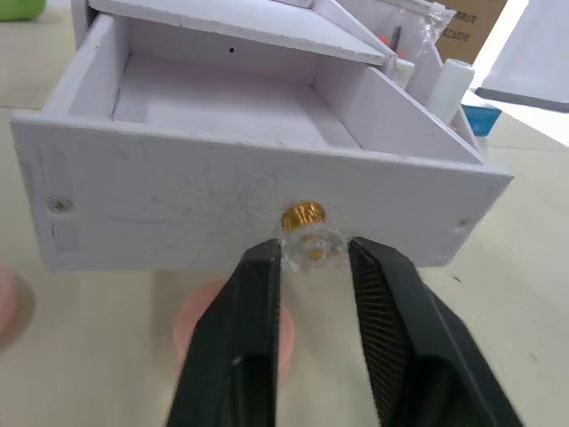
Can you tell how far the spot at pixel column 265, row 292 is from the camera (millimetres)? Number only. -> 69
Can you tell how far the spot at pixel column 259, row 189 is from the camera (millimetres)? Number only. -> 99
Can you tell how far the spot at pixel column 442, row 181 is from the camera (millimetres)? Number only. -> 114
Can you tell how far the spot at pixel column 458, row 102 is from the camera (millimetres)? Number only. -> 267
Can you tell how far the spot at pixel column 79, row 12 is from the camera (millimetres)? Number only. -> 146
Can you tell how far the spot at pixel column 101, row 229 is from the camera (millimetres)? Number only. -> 97
